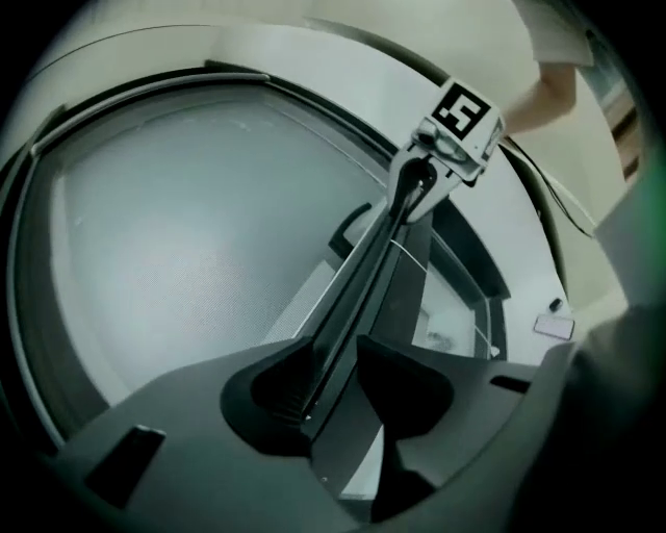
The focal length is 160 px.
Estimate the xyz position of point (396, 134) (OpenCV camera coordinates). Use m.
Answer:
(0.215, -0.441, 0.422)

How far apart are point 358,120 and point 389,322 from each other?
606mm

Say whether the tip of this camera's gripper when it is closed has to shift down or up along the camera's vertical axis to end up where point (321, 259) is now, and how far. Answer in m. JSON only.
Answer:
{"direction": "up", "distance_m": 0.061}

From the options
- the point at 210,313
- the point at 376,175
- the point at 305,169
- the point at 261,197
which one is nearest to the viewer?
the point at 210,313

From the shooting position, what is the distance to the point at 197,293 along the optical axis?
152 mm

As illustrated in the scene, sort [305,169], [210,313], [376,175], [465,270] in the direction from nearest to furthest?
[210,313] < [305,169] < [376,175] < [465,270]

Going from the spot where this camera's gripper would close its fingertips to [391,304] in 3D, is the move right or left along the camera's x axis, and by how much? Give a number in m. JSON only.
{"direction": "right", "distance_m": 0.064}

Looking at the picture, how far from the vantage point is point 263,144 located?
32.1cm

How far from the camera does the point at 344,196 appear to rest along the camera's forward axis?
358 millimetres

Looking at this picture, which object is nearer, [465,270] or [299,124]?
[299,124]

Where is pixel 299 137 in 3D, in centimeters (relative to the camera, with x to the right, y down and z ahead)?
(-10.8, -39.6, 40.6)

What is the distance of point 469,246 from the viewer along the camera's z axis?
19.86 inches

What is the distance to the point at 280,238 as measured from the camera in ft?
0.768

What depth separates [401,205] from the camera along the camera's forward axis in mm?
221

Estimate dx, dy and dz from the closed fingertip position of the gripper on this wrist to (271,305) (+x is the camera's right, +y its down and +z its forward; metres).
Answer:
(-0.088, -0.001, 0.078)

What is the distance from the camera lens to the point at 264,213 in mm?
240

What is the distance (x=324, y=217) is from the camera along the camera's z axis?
0.971ft

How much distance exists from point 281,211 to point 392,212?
0.184 metres

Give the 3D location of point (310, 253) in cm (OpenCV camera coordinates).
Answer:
(-3.7, -1.8, 24.7)

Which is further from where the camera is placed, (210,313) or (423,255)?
(423,255)

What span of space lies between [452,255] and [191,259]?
77.8cm

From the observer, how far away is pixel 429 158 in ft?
0.564

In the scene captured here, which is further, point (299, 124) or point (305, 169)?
point (299, 124)

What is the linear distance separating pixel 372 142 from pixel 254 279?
0.530 m

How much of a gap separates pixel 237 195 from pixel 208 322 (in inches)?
8.04

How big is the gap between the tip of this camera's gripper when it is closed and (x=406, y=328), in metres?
0.115

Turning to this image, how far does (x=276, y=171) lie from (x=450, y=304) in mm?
924
